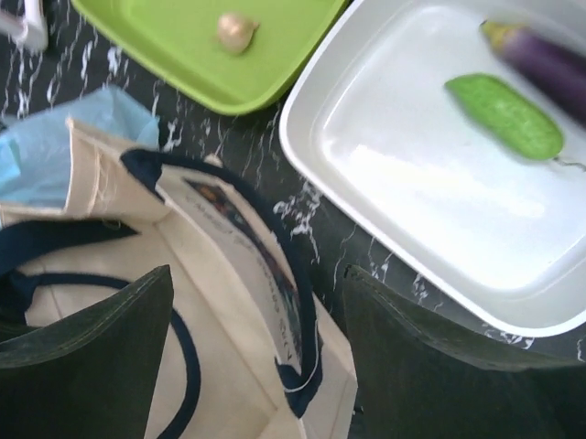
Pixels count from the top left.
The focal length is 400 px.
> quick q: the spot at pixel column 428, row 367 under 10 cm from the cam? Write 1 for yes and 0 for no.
1
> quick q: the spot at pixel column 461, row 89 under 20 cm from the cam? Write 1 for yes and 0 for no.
0
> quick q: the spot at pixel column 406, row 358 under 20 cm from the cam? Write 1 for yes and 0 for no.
1
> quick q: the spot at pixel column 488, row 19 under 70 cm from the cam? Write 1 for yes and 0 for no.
1
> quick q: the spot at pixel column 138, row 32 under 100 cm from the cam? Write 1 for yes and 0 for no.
1
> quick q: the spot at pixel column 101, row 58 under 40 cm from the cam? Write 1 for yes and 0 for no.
0
